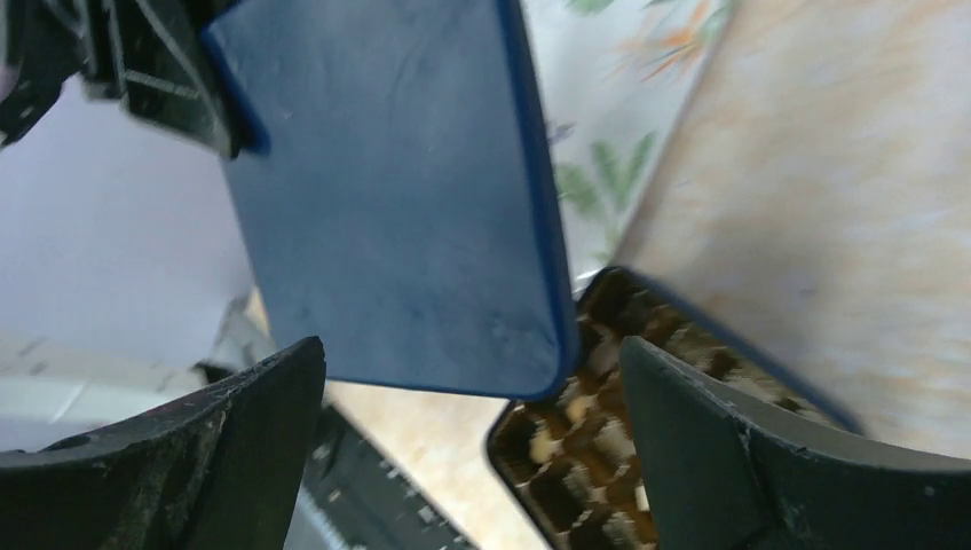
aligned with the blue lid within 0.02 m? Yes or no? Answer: No.
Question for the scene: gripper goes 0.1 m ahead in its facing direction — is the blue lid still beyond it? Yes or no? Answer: No.
